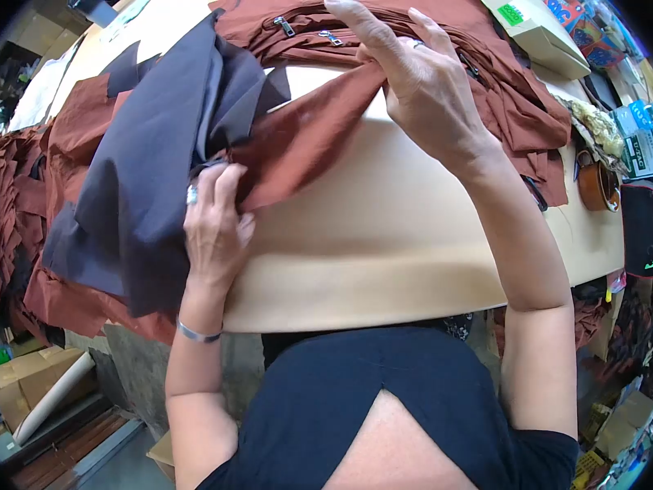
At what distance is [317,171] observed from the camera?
201mm

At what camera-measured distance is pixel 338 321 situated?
283 millimetres

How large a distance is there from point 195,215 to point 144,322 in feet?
0.74

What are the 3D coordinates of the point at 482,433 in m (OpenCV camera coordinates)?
(0.127, 0.150, 0.128)

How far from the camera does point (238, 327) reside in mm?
294

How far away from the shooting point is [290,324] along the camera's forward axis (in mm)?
288

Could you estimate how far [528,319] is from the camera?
0.597 feet

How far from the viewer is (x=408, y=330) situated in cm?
27.7

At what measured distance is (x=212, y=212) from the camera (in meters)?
0.20

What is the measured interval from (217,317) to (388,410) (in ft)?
0.63

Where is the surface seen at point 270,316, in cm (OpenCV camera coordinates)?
(-6.8, 8.7, 29.3)

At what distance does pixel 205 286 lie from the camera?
0.22 m

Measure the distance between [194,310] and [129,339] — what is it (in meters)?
1.72

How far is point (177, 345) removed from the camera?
23.5cm

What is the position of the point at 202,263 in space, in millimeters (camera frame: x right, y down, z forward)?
(-118, 17, 216)
